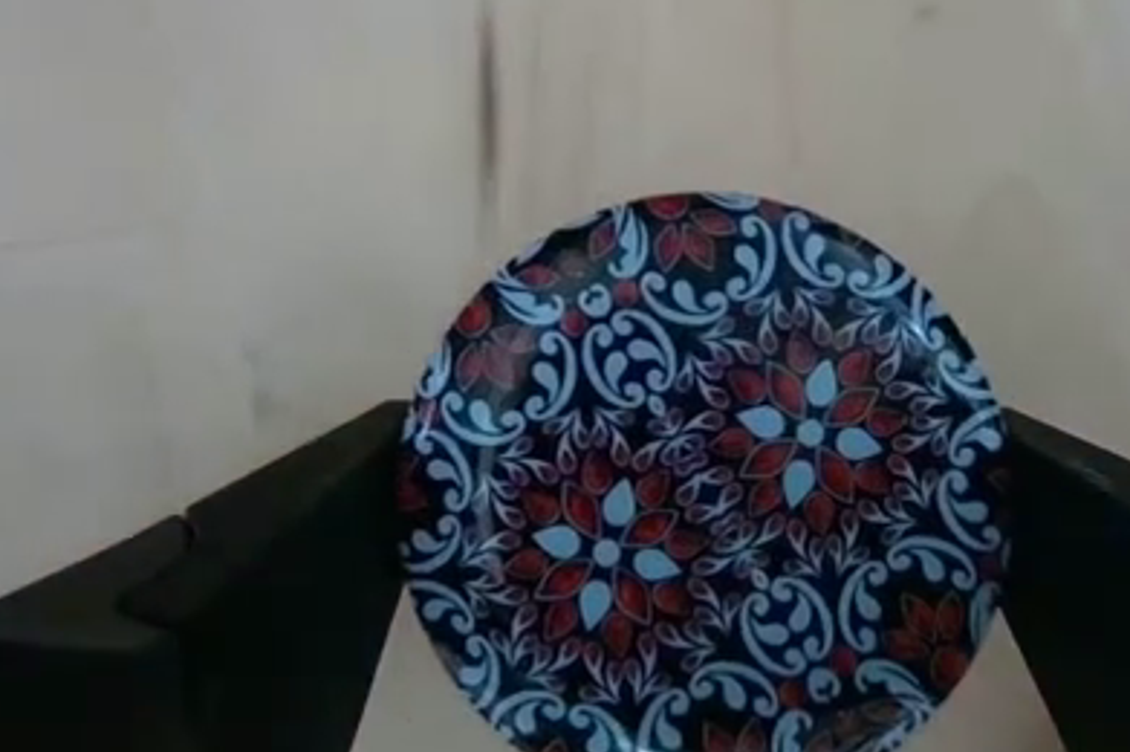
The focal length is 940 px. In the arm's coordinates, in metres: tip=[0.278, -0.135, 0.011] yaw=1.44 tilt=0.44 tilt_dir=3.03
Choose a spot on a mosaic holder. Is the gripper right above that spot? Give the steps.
Mosaic holder: at (703, 487)
Where the gripper would land: (690, 446)
Error right in the picture: about -0.001 m
Error up in the picture: about -0.002 m
Picture right, in the arm's axes = (cos(yaw), sin(yaw)) = (cos(1.44), sin(1.44)) = (0.130, 0.991)
Picture up, in the arm's axes = (-sin(yaw), cos(yaw)) = (-0.991, 0.130)
Move = error right * picture right + error up * picture up = -0.001 * (0.130, 0.991) + (-0.002) * (-0.991, 0.130) = (0.002, -0.001) m
New position = tip + move = (0.278, -0.135) + (0.002, -0.001) = (0.280, -0.136) m
Length of the move = sqrt(0.002^2 + (-0.001)^2) = 0.002 m
Lined up (within 0.02 m)? 0.002 < 0.02, so yes
